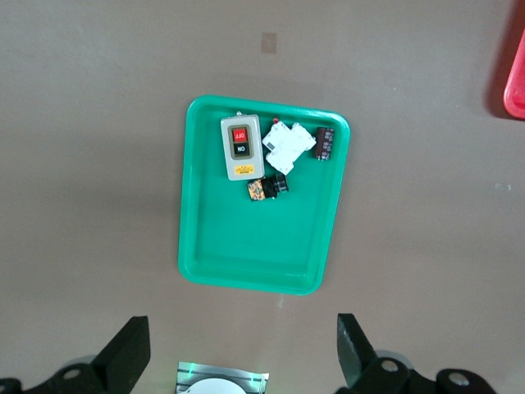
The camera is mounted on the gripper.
Robot self-check: advance 0.2 m in gripper direction; still short of the green tray @ column 255, row 238? True or false? -> true
Please check if the fingers are aligned to the green tray @ column 255, row 238 within 0.021 m. True or false? -> false
